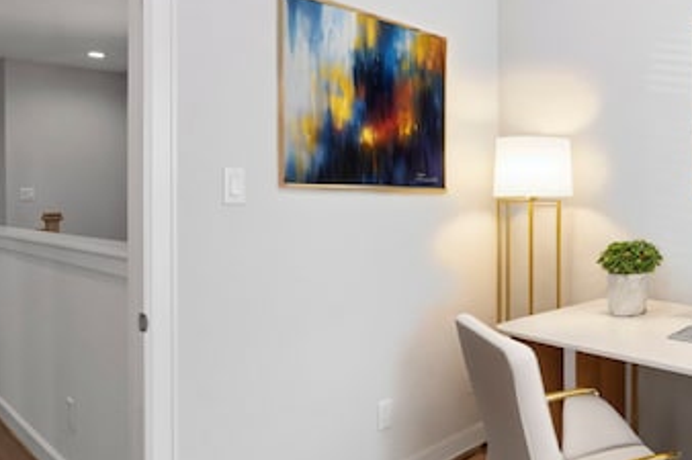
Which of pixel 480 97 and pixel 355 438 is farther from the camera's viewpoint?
pixel 480 97

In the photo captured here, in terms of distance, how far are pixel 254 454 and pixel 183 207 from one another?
34.0 inches

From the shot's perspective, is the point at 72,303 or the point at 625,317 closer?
the point at 625,317

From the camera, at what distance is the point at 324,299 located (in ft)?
7.47

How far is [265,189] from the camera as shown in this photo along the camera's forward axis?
6.81 ft

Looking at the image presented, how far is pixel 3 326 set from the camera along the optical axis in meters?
3.55

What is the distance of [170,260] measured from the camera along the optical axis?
1.86 metres

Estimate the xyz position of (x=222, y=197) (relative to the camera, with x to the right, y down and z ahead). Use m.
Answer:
(-0.37, -0.11, 1.97)

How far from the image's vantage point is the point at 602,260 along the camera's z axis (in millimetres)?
2150

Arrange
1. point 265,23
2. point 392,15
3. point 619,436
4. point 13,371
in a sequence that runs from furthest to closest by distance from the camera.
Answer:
point 13,371 → point 392,15 → point 265,23 → point 619,436

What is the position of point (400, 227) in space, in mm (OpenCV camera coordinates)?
(239, -10, 2511)

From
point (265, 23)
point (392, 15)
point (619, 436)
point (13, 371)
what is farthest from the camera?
point (13, 371)

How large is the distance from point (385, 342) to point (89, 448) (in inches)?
47.4

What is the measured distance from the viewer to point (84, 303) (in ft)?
8.36

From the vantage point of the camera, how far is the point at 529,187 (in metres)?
2.41

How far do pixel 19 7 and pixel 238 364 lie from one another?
3.63m

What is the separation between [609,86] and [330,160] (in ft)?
4.12

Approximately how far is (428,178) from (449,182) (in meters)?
0.15

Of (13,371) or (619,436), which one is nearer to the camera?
(619,436)

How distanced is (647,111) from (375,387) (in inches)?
62.8

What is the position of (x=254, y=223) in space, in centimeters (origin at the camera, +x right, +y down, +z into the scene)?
(-28, -2, 206)

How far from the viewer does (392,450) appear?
2.53m

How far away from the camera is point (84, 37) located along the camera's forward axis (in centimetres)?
534
